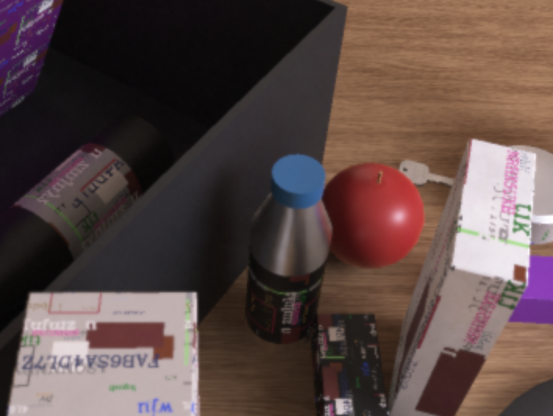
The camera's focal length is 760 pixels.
### Is the bottle at pixel <288, 257> more distant from the camera than 30 cm?
Options: Yes | No
Yes

### Give the depth of the box at pixel <463, 290> relative to the camera.
Options: 23.8 cm | 36.5 cm
36.5 cm

### Compute the depth of the spot at <352, 372> in camera coordinates.
Options: 48.5 cm | 26.1 cm | 167.7 cm | 90.1 cm
48.5 cm

### Given 24 cm, is the spot at <391, 204> nearer the camera than that?
Options: No | Yes
No

### The spot at <492, 340> is how far from the camera?
Options: 18.0 cm | 26.4 cm | 12.2 cm | 38.8 cm
38.8 cm

